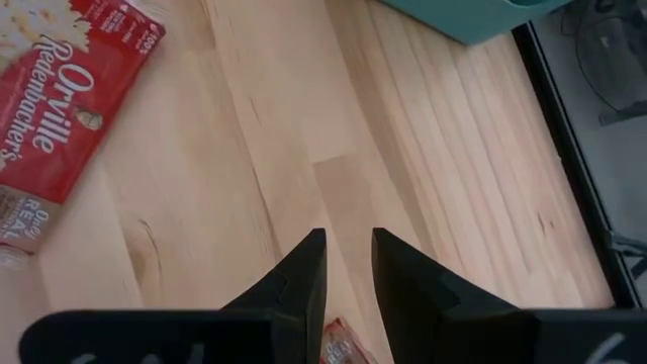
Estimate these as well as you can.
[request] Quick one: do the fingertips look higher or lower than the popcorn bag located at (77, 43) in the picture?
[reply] lower
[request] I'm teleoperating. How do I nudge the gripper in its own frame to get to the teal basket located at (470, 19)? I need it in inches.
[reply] right 5.6 in, up 3.7 in, forward 10.8 in
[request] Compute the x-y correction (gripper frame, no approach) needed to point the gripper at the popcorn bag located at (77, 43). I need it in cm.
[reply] left 15.8 cm, up 6.5 cm
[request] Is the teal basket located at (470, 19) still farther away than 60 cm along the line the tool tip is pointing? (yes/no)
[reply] no
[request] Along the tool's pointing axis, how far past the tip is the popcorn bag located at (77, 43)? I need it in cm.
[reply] roughly 11.7 cm
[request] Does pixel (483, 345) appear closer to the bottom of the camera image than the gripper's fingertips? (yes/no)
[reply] yes
